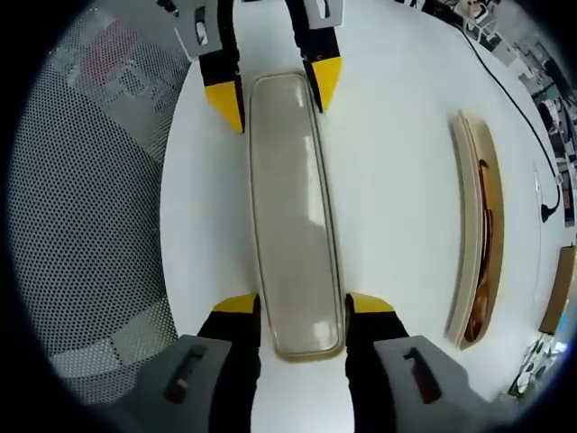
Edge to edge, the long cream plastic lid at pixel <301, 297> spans 5.1 cm.
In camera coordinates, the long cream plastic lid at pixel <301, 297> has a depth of 12.1 cm.
